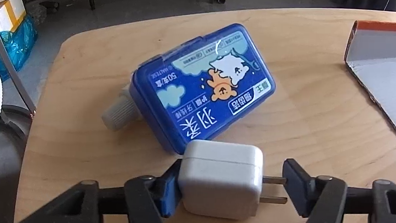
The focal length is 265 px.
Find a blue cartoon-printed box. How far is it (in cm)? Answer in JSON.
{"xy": [203, 84], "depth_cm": 15.4}
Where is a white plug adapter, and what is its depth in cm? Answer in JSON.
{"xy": [220, 187], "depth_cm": 11.1}
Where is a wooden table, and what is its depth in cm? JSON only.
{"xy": [308, 110], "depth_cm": 20.3}
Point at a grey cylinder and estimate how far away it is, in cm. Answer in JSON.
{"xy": [118, 113], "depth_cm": 16.5}
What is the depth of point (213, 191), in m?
0.113
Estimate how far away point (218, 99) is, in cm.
15.8
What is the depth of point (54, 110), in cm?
18.6
